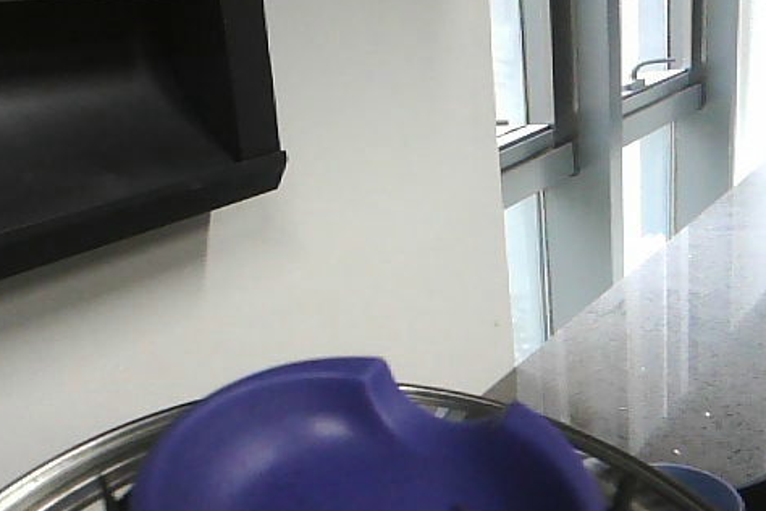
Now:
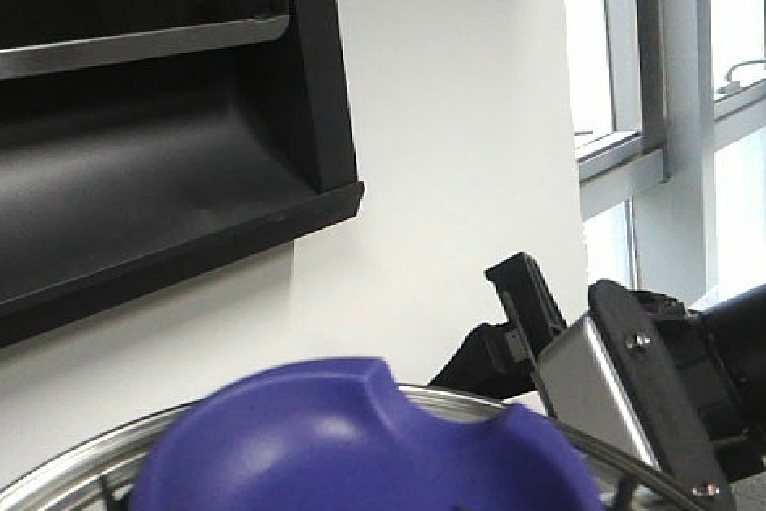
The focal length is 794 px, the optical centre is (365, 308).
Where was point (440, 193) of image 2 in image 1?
[363, 170]
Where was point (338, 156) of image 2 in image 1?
[259, 122]
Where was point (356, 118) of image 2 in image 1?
[277, 87]
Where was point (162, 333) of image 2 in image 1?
[62, 311]
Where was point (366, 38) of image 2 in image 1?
[287, 1]
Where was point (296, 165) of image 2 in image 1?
[213, 130]
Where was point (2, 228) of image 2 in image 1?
out of view
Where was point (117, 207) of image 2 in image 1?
[9, 166]
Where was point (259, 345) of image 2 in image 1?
[171, 326]
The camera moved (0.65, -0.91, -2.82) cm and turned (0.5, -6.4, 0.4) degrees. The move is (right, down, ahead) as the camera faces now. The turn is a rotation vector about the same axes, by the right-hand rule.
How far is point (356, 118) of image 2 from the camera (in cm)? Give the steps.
Same point in image 1: (277, 87)
Lens distortion: small
Corrected for the turn = (277, 87) rotated by (-0.5, 6.4, -0.4) degrees = (365, 96)
Shift in y = 96 - 118 = -22 px
Pixels from centre = 96 - 308 = -212 px
Depth = (focal length · move down - pixels from centre · move ahead) / shift = (794 · (-0.91) - (-212) · (-2.82)) / (-22) = (-722.54 - 597.84) / (-22) = -1320.38 / (-22) = 60.0 cm
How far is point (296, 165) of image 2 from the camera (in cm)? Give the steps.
Same point in image 1: (213, 130)
Lens distortion: small
Corrected for the turn = (213, 130) rotated by (-0.5, 6.4, -0.4) degrees = (302, 141)
Shift in y = 141 - 165 = -24 px
Pixels from centre = 141 - 308 = -167 px
Depth = (focal length · move down - pixels from centre · move ahead) / shift = (794 · (-0.91) - (-167) · (-2.82)) / (-24) = (-722.54 - 470.94) / (-24) = -1193.48 / (-24) = 49.7 cm
